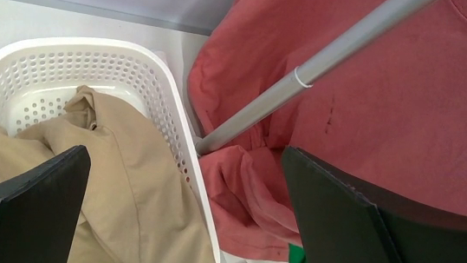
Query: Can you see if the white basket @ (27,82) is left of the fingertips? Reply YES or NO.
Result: YES
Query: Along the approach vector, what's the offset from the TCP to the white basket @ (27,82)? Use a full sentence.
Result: To be level with the white basket @ (27,82), the gripper must still advance 23.8 centimetres.
